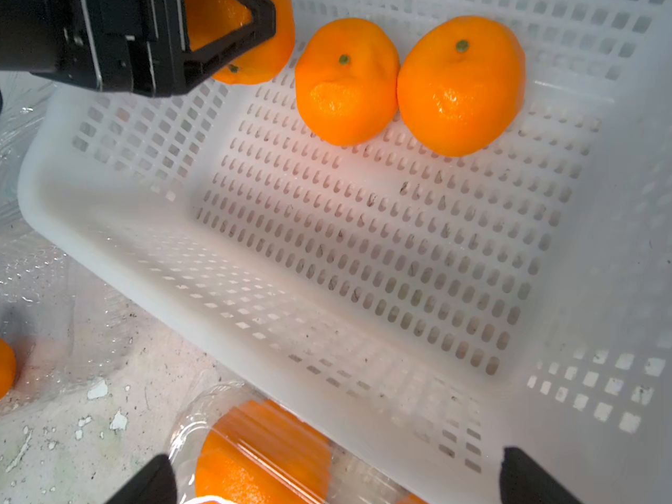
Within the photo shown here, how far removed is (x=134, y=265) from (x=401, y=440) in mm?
158

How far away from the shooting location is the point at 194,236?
295 mm

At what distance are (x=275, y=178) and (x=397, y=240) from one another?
4.49 inches

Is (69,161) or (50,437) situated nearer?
(69,161)

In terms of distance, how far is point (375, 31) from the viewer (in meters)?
0.237

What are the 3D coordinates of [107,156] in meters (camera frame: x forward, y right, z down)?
(0.249, -0.162, -0.063)

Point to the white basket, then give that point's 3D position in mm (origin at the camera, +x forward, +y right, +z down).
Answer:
(201, 297), at (189, -73, 23)

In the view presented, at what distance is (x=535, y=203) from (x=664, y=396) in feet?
0.438

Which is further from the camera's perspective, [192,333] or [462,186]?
[462,186]

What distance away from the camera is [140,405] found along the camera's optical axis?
285 millimetres

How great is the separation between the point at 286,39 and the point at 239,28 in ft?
0.147

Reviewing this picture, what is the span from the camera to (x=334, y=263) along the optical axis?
267mm

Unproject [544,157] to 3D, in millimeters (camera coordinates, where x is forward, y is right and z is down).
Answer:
(245, 140, -59)

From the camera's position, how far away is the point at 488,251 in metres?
0.242

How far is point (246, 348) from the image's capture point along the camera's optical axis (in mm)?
161

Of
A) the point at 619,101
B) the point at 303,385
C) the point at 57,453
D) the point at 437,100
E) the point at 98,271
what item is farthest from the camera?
the point at 57,453

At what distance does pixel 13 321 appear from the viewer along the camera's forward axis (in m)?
0.346

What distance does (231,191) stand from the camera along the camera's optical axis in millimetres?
307
